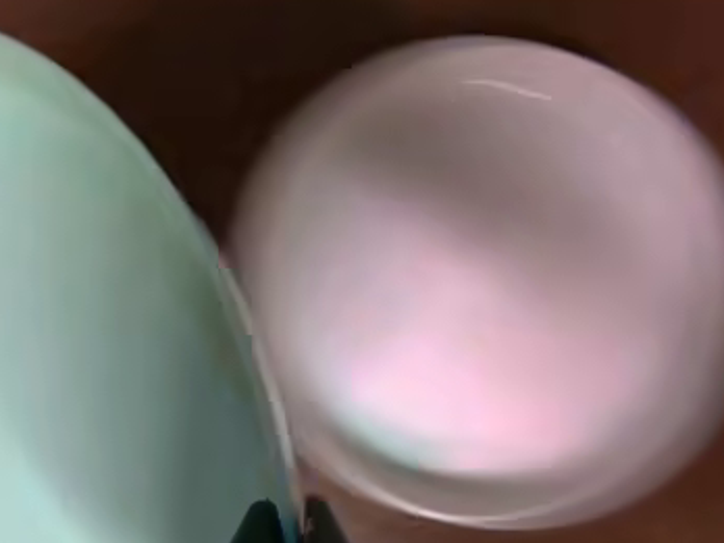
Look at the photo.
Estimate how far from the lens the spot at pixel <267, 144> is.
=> Somewhere near 29.0cm.
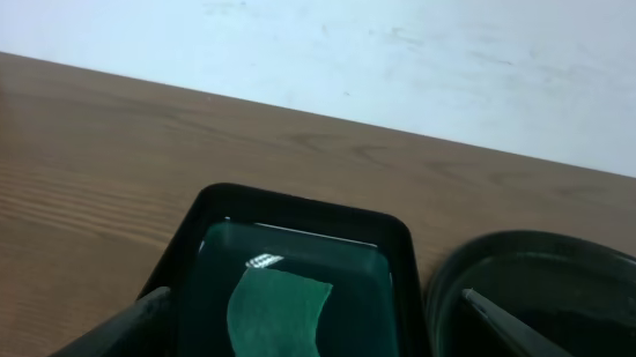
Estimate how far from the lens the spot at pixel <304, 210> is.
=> Somewhere near 34.4cm.
